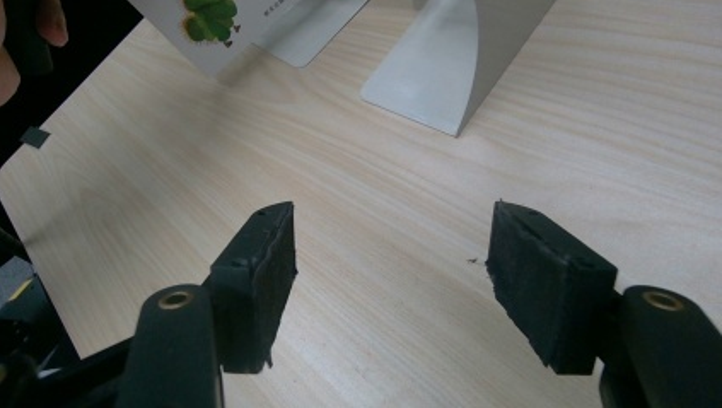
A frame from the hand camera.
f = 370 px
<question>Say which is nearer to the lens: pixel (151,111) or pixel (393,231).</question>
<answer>Pixel (393,231)</answer>
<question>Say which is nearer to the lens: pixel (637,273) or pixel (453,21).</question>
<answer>Pixel (637,273)</answer>
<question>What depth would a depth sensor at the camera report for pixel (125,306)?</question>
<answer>Approximately 26.2 cm</answer>
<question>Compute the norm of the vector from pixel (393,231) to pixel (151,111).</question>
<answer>Approximately 28.0 cm</answer>
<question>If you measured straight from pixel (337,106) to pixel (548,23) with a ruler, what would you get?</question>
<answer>Approximately 14.9 cm</answer>
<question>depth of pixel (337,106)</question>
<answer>Approximately 27.0 cm</answer>
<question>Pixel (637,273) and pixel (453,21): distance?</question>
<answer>Approximately 19.9 cm</answer>
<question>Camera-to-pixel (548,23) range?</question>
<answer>Approximately 23.7 cm</answer>
